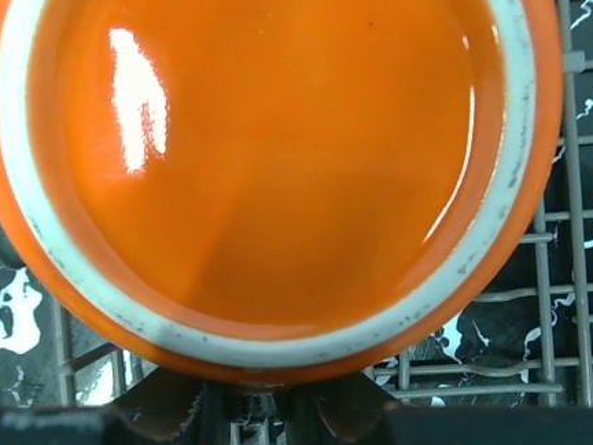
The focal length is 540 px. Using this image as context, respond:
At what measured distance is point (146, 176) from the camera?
0.083m

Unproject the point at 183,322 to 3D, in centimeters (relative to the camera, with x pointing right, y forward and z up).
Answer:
(-1.8, 8.2, -1.5)

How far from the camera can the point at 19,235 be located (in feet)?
0.253

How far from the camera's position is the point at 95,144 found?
8.1 cm

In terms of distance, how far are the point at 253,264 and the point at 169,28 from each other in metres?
0.038

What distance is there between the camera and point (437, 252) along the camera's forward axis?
86 millimetres

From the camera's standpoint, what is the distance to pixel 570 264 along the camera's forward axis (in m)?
0.220

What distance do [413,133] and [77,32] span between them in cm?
5.3

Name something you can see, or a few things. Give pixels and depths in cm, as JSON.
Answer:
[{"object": "orange cup", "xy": [260, 117], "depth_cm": 8.4}]

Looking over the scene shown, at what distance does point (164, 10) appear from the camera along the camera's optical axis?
8.0 cm

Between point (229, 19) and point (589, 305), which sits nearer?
point (229, 19)

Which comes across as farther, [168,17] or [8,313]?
[8,313]

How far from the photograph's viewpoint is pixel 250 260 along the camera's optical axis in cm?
8.6

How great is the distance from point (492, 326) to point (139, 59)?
18.7cm

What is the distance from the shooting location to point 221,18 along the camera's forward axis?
81 mm

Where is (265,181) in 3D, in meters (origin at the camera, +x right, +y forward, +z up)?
(-0.005, 0.085, 0.006)
